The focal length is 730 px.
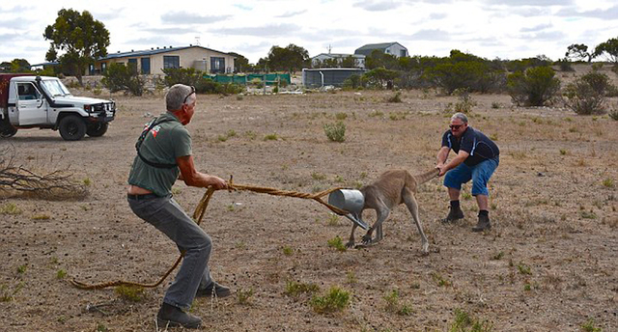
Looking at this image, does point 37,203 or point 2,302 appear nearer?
point 2,302

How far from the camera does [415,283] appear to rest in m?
6.96

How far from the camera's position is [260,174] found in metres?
13.9

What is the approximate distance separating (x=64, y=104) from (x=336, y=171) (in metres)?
9.57

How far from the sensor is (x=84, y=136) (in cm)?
2111

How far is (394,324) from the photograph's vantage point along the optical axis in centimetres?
586

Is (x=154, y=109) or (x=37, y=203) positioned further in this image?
(x=154, y=109)

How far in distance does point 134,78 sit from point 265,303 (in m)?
40.1

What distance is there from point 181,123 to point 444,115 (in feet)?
71.2

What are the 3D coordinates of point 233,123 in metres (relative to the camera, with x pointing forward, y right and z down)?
(24.61, -2.55, -1.45)

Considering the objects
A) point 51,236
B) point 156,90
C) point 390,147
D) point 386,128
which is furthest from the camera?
point 156,90

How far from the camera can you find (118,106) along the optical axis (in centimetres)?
3366

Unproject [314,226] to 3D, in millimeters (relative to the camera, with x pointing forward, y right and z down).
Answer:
(9445, 69, 780)

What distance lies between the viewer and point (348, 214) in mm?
7547

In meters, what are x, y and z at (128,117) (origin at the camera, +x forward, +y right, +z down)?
(28.05, -6.91, -1.87)

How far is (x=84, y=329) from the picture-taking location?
18.6ft

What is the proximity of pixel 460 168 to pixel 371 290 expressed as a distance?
3411 millimetres

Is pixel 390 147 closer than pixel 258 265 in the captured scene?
No

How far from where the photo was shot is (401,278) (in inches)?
281

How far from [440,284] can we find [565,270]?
1.41 m

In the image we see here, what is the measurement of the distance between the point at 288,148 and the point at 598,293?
1153 cm

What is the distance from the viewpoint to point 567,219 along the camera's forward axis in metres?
9.77

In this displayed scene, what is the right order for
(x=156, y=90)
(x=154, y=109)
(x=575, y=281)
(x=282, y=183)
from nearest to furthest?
(x=575, y=281) → (x=282, y=183) → (x=154, y=109) → (x=156, y=90)
